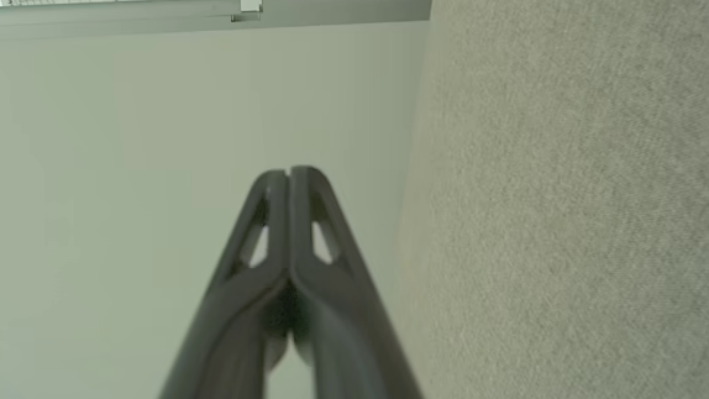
what depth is pixel column 284, row 156 at
32.8 inches

In this picture, how far from the camera is pixel column 142, row 314?
38.1 inches

Between pixel column 507, row 100 and pixel column 234, row 188, which is at greater depth?
pixel column 234, row 188

Answer this for the image: pixel column 141, row 367 closer to the camera than pixel column 514, row 315? (yes/no)
no

